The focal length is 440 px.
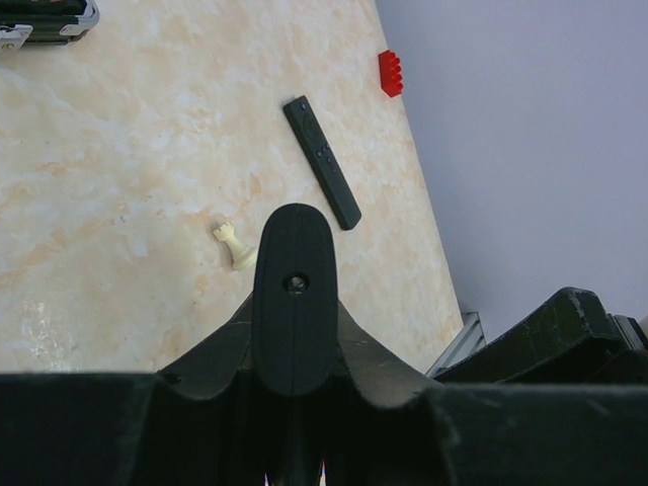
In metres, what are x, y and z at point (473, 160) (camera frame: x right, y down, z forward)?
(0.251, -0.140, 0.759)

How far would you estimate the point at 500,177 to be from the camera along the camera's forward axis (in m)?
0.744

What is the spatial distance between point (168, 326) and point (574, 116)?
66.1cm

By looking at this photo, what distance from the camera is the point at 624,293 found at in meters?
0.685

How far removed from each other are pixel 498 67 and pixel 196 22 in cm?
52.5

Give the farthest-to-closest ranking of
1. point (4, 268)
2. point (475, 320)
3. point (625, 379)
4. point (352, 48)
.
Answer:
point (475, 320)
point (352, 48)
point (4, 268)
point (625, 379)

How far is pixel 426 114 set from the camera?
30.88 inches

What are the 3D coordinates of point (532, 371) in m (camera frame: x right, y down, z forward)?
(0.069, 0.043, 0.150)

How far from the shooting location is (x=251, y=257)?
33.3 cm

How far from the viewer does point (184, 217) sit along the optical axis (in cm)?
31.4

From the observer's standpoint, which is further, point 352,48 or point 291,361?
point 352,48

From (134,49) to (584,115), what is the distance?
636 mm

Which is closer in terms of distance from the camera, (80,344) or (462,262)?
(80,344)

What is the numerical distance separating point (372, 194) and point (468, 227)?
28.8 centimetres

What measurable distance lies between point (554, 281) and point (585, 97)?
0.285 m

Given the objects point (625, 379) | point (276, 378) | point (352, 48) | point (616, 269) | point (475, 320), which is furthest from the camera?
point (475, 320)

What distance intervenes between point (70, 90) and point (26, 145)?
49 mm

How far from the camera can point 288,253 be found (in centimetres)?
8.4

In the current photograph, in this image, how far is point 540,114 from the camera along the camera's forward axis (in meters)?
0.696

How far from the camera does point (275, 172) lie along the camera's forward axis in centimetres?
41.5

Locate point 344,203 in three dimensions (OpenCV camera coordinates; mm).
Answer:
(22, -44, 487)

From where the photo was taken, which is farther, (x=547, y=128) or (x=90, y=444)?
(x=547, y=128)

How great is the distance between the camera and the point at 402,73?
2.595 feet
